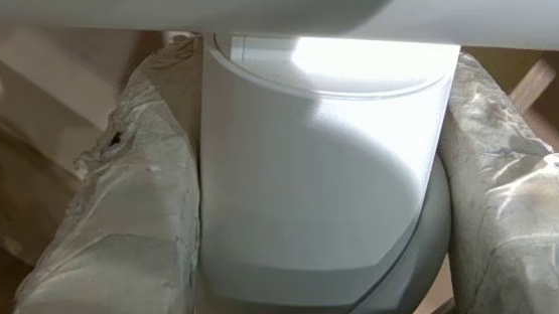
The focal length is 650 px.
Which of these is closer to the viewer: the surface at <10, 136> or the surface at <23, 242>?
Answer:
the surface at <23, 242>
What's the depth of the surface at <30, 114> in this frame in inches?
Answer:
18.3 in
Tell me the distance from the camera to the surface at <80, 136>. [inches]
Answer:
18.9 in
What is the true 3D distance from the surface at <80, 136> to the surface at <30, 114> in inches?
Answer:
1.5 in
I'd like to know the distance between the surface at <10, 136> and the surface at <23, 242>. [inches]
Answer:
3.9 in
